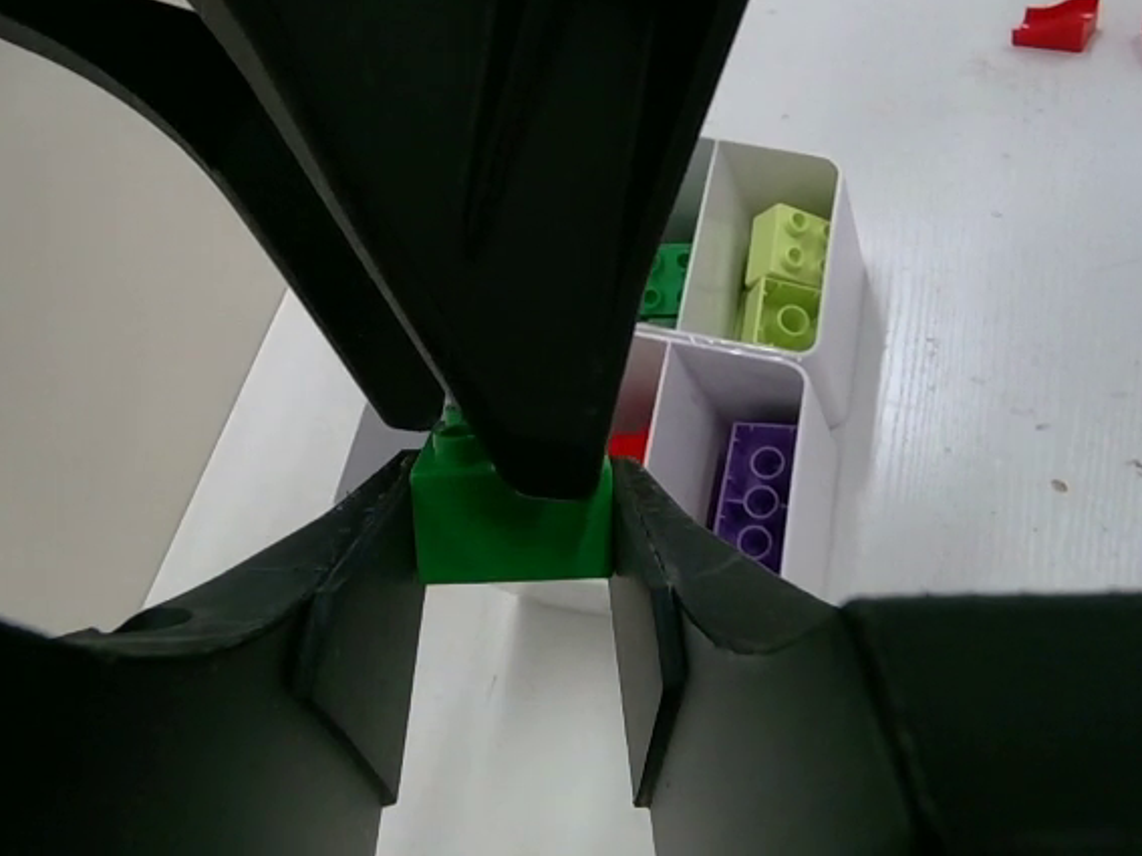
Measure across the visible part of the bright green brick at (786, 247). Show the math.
Real size ≈ 3.0 cm
Edges: (751, 243), (825, 253)
Size in pixels = sqrt((825 - 751)^2 + (253 - 243)^2) = 75 px
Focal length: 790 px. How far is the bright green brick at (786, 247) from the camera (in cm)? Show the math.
Distance from the camera = focal length * real size / size in pixels = 790 * 3.0 / 75 = 31.6 cm
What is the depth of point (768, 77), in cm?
45.4
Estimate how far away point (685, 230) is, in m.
0.39
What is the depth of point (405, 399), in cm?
17.1
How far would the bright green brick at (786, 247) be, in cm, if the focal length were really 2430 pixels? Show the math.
Distance from the camera = focal length * real size / size in pixels = 2430 * 3.0 / 75 = 97.2 cm
